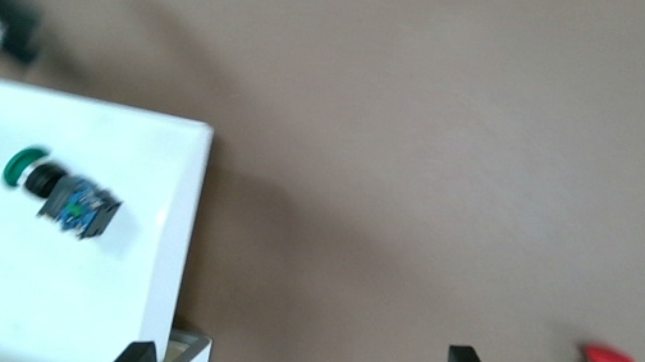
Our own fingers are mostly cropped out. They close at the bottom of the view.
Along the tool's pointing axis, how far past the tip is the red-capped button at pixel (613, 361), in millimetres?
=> 211 millimetres in the pointing direction.
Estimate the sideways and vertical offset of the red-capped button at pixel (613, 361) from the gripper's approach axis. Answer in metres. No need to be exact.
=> Go 0.23 metres to the right and 0.11 metres down.
